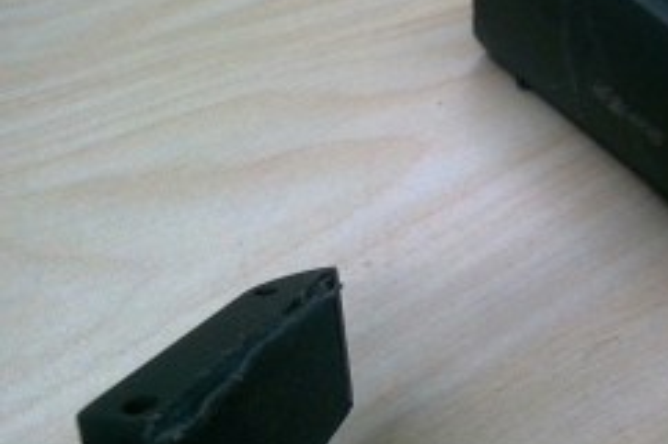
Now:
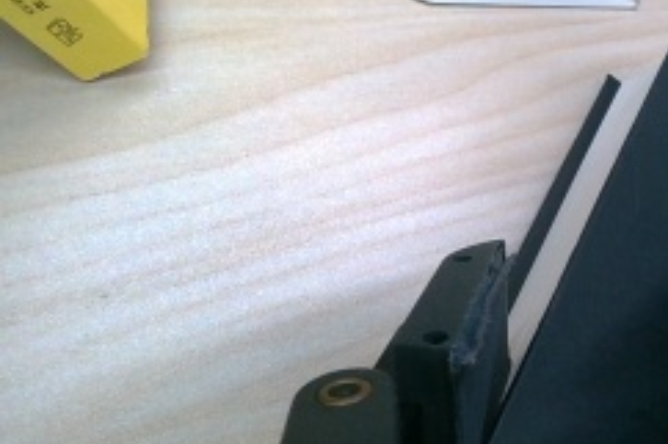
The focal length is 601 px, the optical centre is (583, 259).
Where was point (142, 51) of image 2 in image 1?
out of view
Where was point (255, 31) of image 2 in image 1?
out of view
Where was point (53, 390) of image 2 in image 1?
[75, 23]
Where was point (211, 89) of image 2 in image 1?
out of view
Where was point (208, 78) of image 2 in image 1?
out of view
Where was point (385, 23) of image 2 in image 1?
out of view
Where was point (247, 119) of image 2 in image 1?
out of view
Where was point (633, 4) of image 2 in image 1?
out of view
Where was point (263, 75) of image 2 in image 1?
out of view
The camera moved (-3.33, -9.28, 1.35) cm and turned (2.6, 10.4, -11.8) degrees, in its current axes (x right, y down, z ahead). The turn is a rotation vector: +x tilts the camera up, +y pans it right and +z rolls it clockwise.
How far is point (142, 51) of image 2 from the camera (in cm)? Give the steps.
In image 1: out of view, so can't triangulate
Depth by eye ~ 12.1 cm
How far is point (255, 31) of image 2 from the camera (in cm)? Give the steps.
In image 1: out of view, so can't triangulate
Depth by eye ~ 14.4 cm
